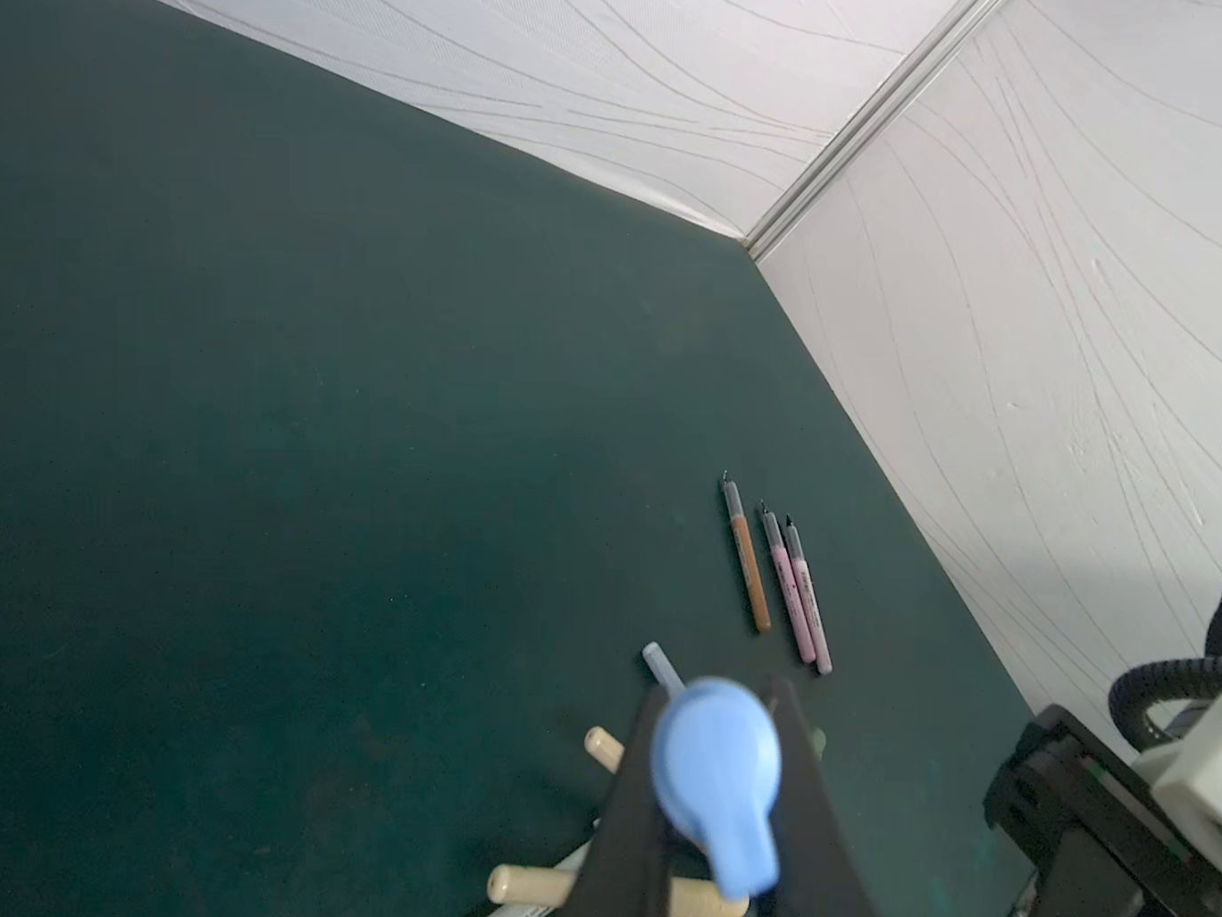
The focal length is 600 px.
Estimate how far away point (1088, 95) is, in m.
0.67
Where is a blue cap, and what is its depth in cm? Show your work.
Position in the image: (715, 736)
Endpoints: (655, 789), (778, 789)
Size in the image = 778 - 655 = 123 px
Physical size ≈ 1.4 cm
Distance = focal length × physical size / size in the image = 600 × 1.4 / 123 = 6.8 cm
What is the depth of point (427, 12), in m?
0.47
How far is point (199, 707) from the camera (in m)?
0.21
